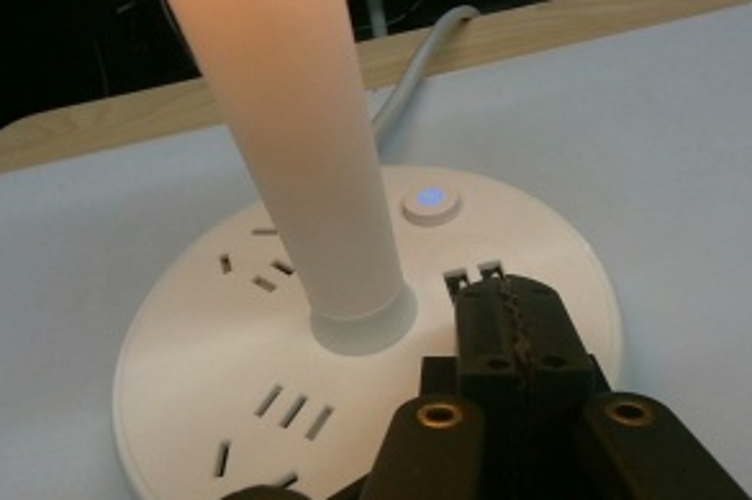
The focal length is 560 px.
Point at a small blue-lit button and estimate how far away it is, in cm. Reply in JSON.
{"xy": [432, 201], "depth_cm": 14.8}
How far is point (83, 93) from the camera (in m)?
1.171
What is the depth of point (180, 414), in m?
0.117
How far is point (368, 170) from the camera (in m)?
0.097
